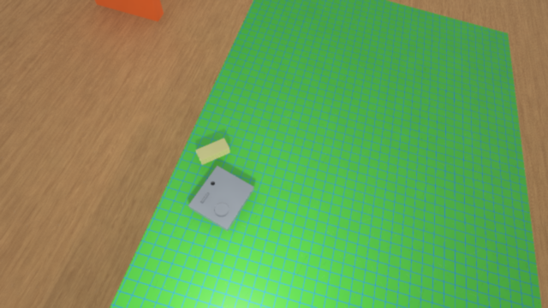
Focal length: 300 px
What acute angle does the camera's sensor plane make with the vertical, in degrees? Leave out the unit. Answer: 64
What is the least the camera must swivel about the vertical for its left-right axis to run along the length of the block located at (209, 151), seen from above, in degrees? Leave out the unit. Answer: 29
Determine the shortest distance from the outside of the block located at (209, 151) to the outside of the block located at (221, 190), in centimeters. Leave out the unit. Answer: 3.7
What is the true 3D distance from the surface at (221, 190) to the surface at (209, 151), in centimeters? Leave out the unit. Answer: 13.5
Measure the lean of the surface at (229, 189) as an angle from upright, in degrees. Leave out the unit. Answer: 90
